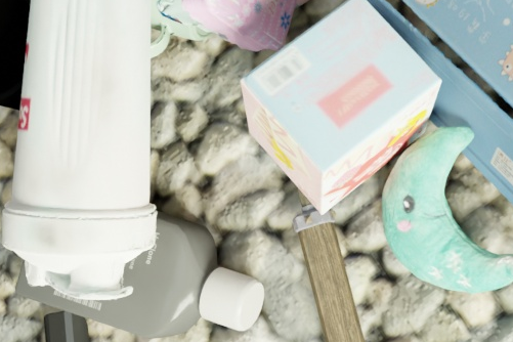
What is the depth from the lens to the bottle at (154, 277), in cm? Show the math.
Edges: (18, 295), (248, 276)
True span across the view ≈ 16.2 cm
Apparent span = √((248 - 18)² + (295 - 276)²) = 231 px
Focal length ≈ 940 px
Distance = focal length × true span / apparent span = 940 × 16.2 / 231 = 65.9 cm
